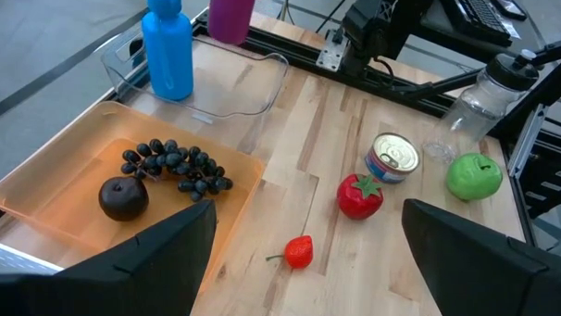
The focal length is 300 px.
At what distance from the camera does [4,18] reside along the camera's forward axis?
196.7 centimetres

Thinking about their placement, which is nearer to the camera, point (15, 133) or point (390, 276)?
point (390, 276)

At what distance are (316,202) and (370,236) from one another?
96mm

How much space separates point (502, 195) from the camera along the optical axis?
55.4 centimetres

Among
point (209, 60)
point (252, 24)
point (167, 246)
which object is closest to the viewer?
point (167, 246)

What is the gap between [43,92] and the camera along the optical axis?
1.635m

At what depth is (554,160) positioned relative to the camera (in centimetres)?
65.4

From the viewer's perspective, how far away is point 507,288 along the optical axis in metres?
0.063

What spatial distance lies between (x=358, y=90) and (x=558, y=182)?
512mm

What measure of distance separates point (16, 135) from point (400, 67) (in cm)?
171.2

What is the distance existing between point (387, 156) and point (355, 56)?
0.259m

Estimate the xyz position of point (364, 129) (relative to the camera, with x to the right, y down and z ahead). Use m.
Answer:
(0.167, -0.057, 0.597)

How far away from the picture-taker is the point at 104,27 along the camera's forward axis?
2107 mm

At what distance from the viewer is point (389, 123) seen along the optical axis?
0.623m

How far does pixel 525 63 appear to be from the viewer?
0.426 meters

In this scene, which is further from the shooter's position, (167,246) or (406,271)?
(406,271)

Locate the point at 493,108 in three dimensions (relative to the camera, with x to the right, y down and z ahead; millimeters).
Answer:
(339, -78, 467)

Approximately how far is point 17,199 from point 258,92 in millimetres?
410

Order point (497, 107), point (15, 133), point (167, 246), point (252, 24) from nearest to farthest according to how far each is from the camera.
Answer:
point (167, 246)
point (497, 107)
point (252, 24)
point (15, 133)

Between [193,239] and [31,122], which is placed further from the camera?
[31,122]

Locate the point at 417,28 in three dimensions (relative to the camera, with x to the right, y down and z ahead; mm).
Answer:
(400, -380, 867)

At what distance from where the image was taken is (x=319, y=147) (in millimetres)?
541

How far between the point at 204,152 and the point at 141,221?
122mm
